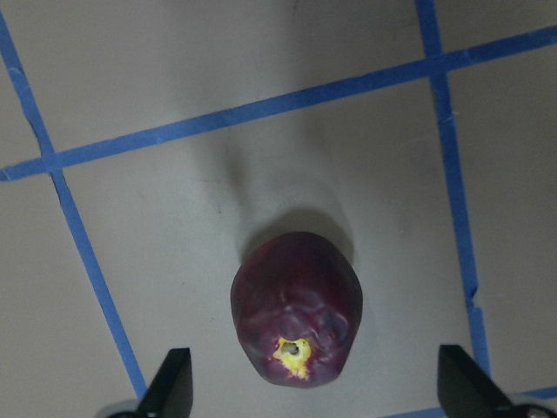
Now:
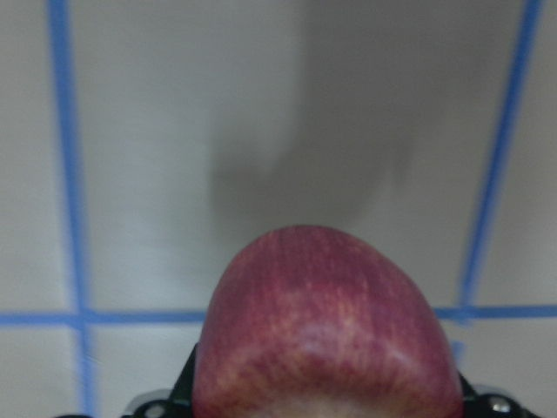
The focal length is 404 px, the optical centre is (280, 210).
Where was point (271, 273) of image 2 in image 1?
moved
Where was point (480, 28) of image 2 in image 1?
out of view
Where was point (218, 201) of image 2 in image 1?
out of view
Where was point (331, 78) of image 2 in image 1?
out of view
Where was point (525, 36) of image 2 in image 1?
out of view
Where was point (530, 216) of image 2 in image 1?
out of view
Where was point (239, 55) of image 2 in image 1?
out of view
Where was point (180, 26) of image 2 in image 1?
out of view
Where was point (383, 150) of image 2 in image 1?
out of view
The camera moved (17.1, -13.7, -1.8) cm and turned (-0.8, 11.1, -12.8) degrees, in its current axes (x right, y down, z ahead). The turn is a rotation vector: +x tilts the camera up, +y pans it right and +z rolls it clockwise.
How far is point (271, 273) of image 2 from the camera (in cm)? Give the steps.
In image 1: it moved, so can't triangulate
Depth: about 13.1 cm
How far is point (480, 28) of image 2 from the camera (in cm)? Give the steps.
In image 1: out of view, so can't triangulate
Depth: about 22.2 cm
